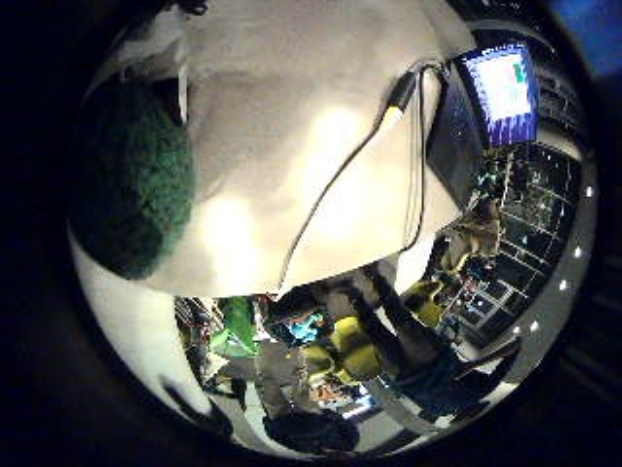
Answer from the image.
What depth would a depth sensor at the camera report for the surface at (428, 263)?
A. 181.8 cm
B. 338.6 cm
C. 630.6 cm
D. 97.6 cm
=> A.
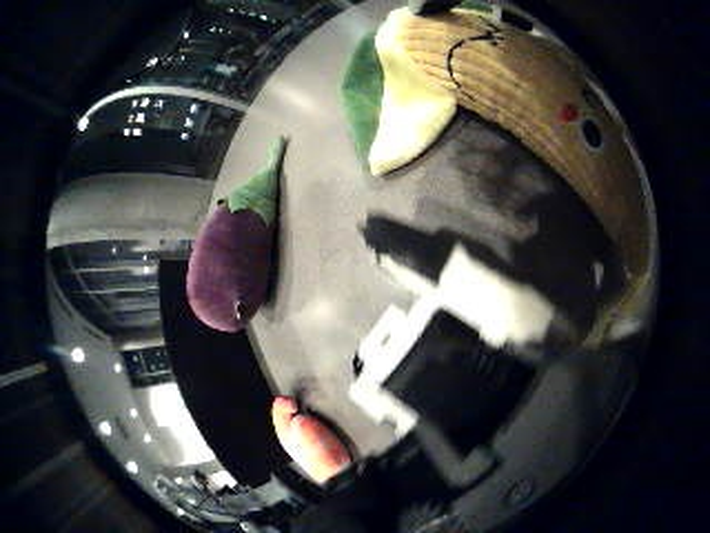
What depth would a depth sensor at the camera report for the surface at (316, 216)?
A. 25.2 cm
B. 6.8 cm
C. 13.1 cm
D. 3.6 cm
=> C.
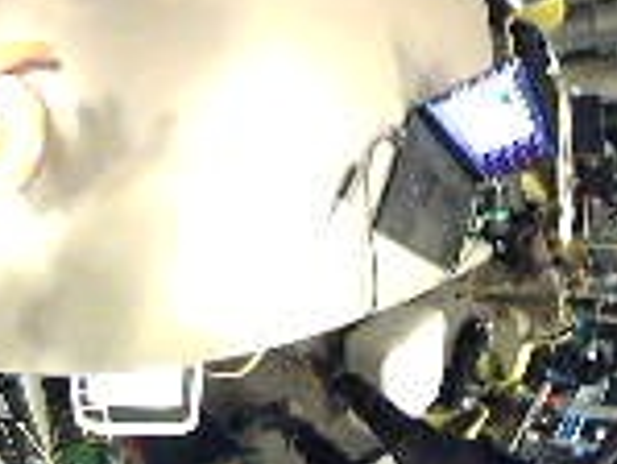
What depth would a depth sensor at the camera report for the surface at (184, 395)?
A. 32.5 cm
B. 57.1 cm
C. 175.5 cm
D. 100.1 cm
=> D.
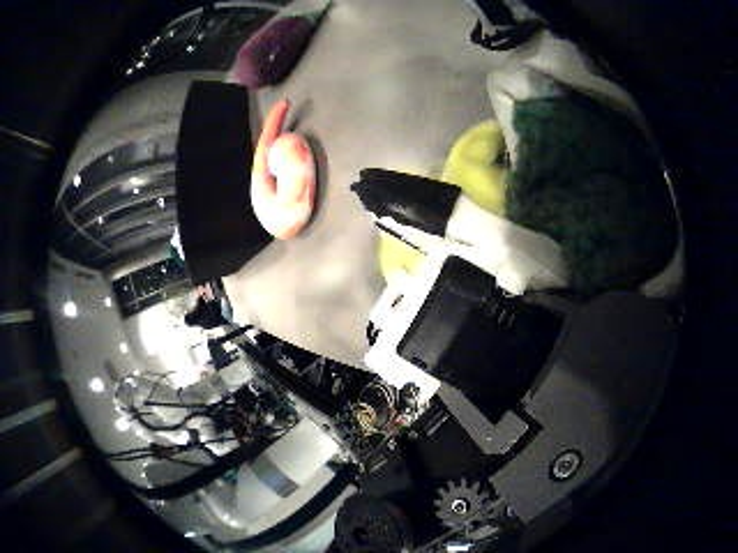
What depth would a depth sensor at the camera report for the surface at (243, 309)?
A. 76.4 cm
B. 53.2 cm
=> B.
